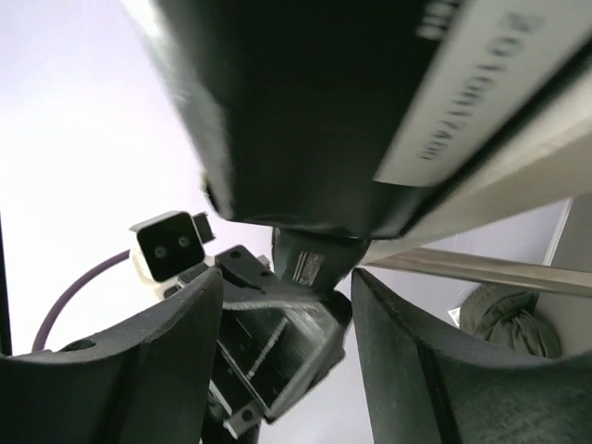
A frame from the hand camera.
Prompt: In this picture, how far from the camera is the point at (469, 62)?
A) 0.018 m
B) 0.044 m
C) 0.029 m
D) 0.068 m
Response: B

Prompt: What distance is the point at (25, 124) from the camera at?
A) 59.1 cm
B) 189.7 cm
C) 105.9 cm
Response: A

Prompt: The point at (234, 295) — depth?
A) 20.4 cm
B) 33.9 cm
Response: A

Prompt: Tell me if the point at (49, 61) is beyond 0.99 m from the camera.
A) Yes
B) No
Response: B

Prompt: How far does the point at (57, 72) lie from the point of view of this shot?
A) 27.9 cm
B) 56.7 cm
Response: B

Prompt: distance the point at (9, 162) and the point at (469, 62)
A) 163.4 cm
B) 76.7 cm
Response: B

